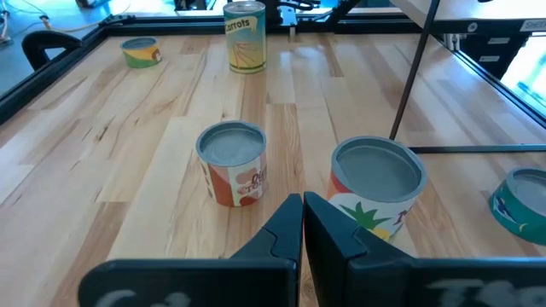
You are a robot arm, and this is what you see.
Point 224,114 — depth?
Approximately 385 mm.
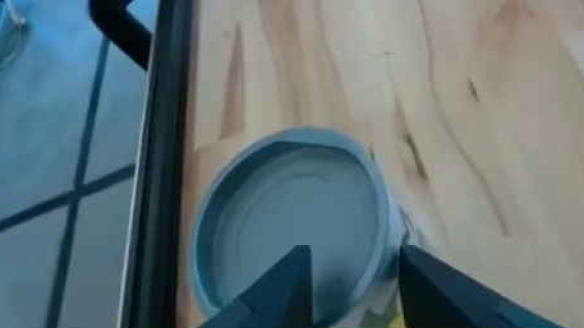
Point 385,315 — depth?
Approximately 111 mm.
